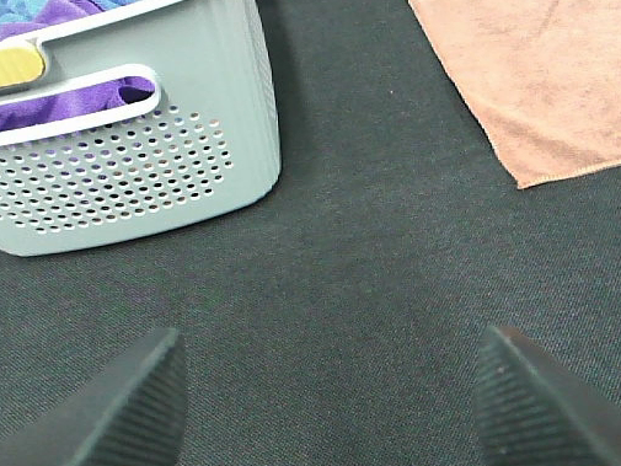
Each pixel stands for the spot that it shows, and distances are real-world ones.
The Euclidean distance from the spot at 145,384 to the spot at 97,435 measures 17 mm.
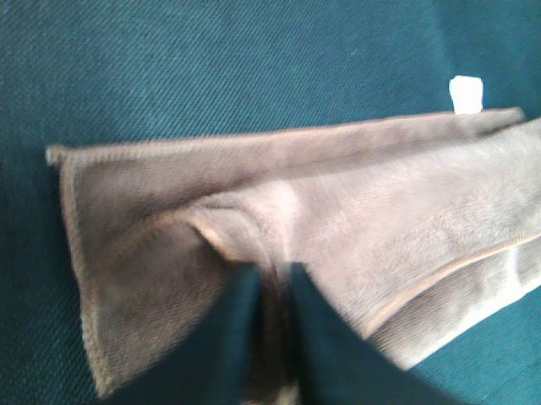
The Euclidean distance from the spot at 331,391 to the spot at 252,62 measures 182 mm.
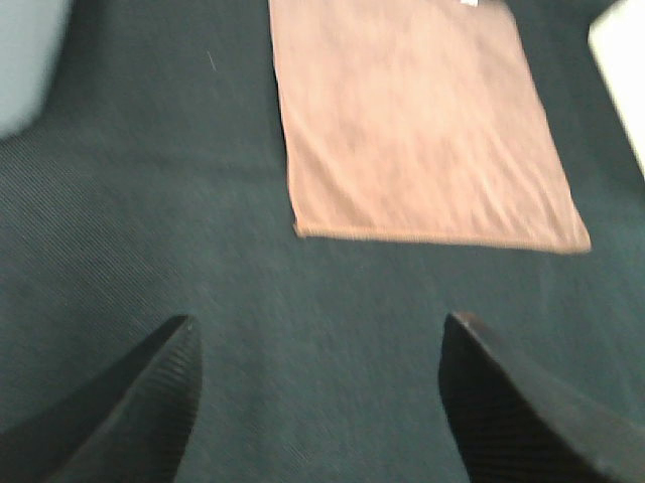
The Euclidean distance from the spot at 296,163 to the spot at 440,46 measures 240 mm.
